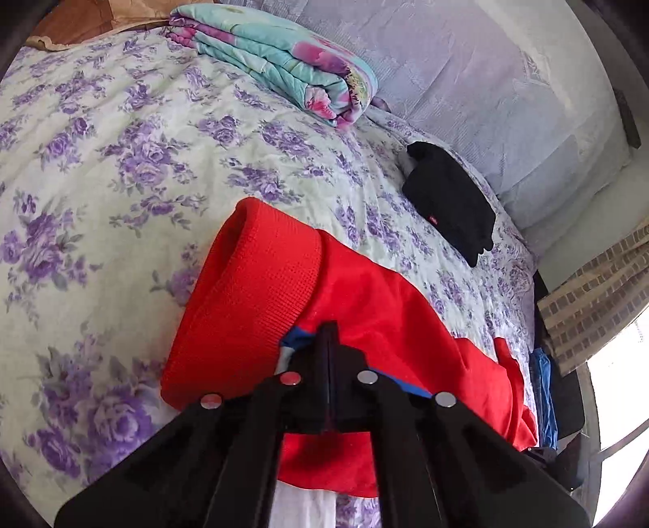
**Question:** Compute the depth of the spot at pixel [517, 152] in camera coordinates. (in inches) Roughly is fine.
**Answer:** approx. 23 inches

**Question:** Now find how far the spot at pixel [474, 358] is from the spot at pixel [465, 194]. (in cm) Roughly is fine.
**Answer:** approx. 38 centimeters

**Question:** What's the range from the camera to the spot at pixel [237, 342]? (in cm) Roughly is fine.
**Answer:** approx. 8 centimeters

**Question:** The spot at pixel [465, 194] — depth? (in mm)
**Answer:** approx. 451 millimeters

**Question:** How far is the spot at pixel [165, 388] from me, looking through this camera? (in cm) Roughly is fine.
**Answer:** approx. 7 centimeters

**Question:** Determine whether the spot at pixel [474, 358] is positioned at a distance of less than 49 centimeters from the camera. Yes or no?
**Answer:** yes

